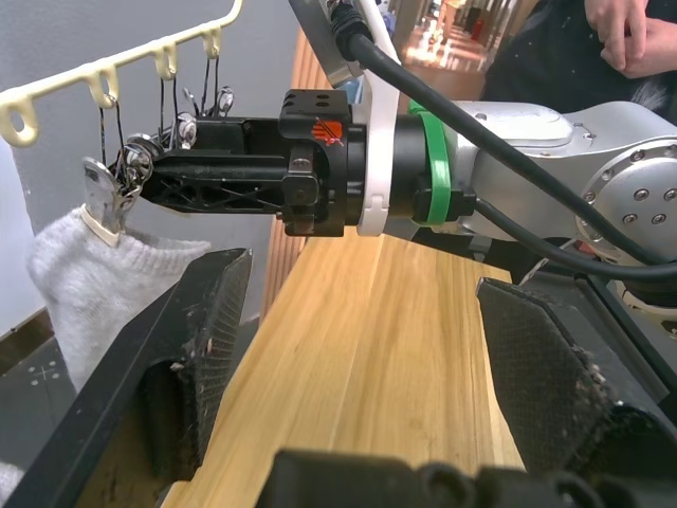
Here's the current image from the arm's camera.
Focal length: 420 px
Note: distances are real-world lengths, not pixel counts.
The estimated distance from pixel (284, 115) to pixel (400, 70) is 0.052 metres.
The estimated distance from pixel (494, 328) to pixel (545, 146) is 0.100 metres.
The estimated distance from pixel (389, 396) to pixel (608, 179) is 0.219 metres.
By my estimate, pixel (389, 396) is 0.316 metres from the camera.
